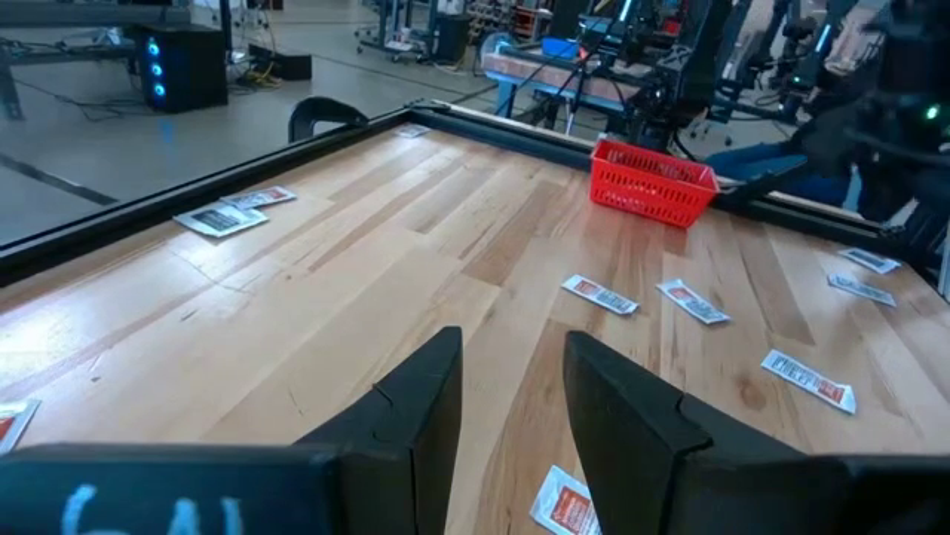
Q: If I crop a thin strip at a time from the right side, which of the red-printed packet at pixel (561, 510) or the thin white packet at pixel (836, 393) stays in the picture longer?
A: the red-printed packet
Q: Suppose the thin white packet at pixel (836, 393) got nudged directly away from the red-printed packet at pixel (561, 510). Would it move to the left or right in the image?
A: right
